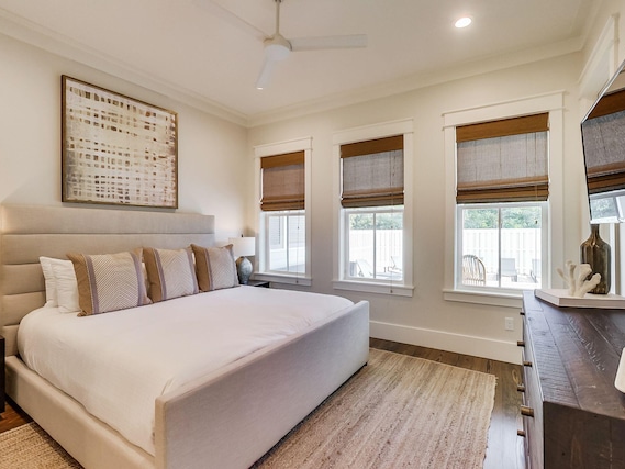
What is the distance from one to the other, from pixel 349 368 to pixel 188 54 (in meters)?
3.19

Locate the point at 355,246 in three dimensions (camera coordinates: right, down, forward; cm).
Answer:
(53, 15, 402)

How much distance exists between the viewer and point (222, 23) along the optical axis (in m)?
2.57

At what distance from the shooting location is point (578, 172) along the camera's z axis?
282 centimetres

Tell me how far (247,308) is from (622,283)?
2.48 m

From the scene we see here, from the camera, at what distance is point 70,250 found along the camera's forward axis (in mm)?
2745

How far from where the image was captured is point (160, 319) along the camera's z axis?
2.17 m

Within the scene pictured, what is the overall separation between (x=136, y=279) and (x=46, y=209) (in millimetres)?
965

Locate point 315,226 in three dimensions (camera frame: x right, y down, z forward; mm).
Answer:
(38, -98, 4185)

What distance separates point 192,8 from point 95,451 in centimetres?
286

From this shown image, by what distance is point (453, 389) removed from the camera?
2.60m

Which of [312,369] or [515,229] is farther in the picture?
[515,229]

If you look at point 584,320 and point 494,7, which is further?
point 494,7

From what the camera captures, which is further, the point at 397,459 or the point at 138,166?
the point at 138,166

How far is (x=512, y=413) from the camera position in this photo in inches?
88.7

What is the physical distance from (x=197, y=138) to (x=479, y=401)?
396 cm

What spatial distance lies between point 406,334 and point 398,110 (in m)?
2.49

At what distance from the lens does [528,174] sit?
302 cm

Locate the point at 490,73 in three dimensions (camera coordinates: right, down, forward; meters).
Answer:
(1.71, -1.56, 3.16)

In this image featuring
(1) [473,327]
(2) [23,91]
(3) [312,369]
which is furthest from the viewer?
(1) [473,327]

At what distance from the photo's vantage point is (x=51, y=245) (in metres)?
2.63

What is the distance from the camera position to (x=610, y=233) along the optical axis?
7.43ft

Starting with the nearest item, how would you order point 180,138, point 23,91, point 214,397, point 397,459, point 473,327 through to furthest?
point 214,397 → point 397,459 → point 23,91 → point 473,327 → point 180,138
